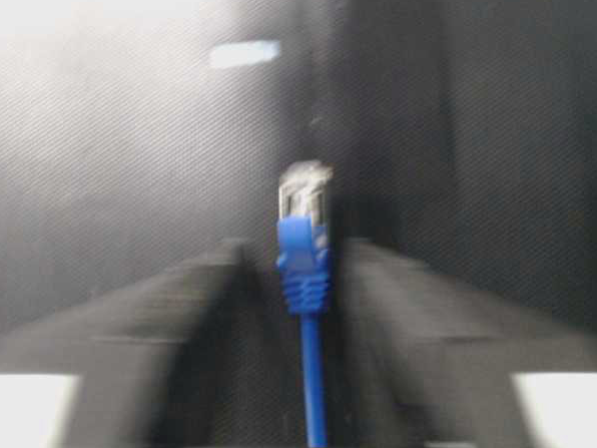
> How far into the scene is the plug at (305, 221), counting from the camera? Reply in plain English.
The range from the camera to the plug at (305, 221) is 16.7 cm.
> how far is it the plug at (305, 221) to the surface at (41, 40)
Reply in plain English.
The distance from the plug at (305, 221) to the surface at (41, 40) is 9.7 cm.
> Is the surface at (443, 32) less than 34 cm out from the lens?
Yes
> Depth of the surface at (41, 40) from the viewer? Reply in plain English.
Looking through the camera, the surface at (41, 40) is about 19.2 cm away.
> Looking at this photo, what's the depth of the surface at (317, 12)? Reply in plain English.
The surface at (317, 12) appears at a camera distance of 18.5 cm.
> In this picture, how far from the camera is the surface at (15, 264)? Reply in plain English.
The depth at the surface at (15, 264) is 17.8 cm.
